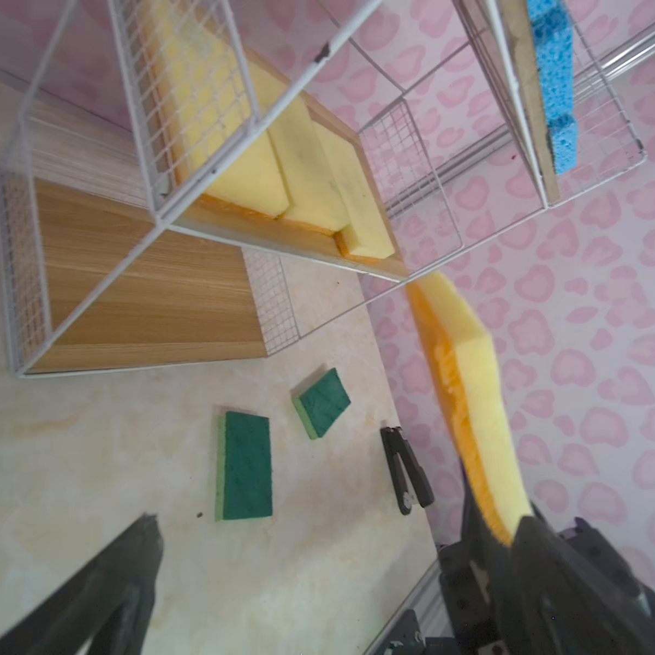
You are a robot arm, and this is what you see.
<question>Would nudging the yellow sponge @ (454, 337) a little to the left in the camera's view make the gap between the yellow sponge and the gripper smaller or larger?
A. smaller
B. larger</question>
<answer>A. smaller</answer>
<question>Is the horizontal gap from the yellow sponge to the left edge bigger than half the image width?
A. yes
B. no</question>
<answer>A. yes</answer>
